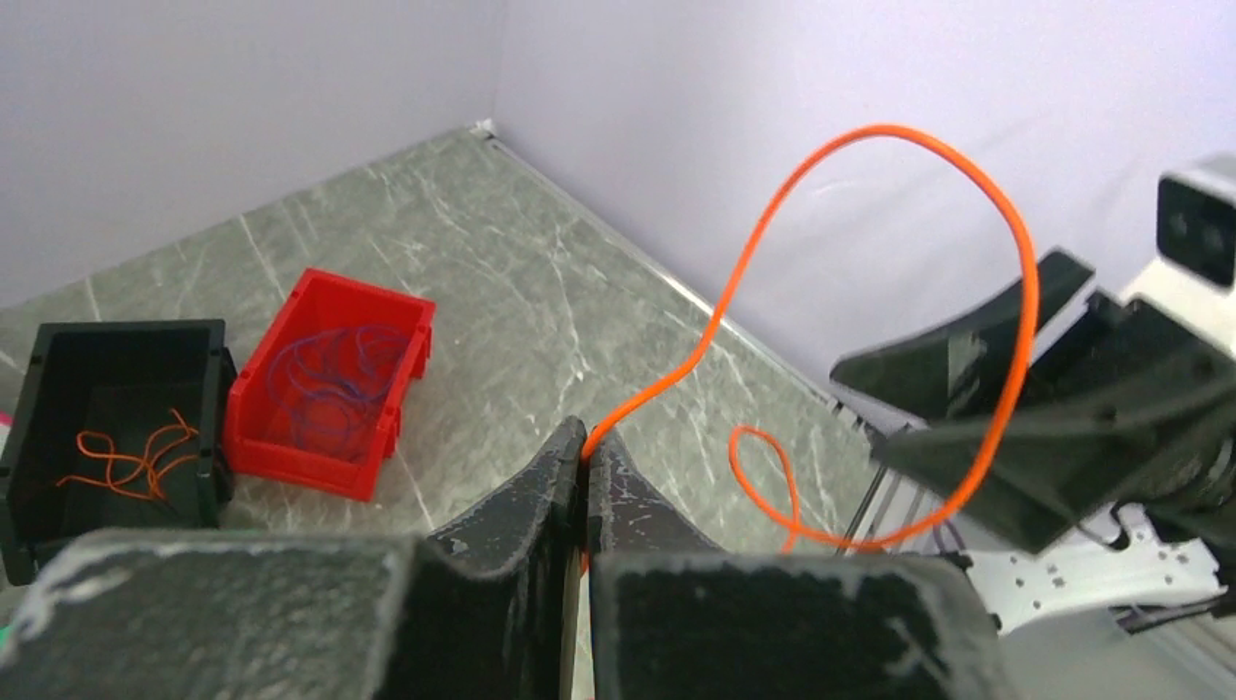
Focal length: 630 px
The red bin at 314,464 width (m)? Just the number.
0.123
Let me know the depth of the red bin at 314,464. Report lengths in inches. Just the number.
19.6
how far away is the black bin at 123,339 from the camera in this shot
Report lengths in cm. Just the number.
48.8
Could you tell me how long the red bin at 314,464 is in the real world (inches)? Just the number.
7.2
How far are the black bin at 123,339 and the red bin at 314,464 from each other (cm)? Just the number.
17.8
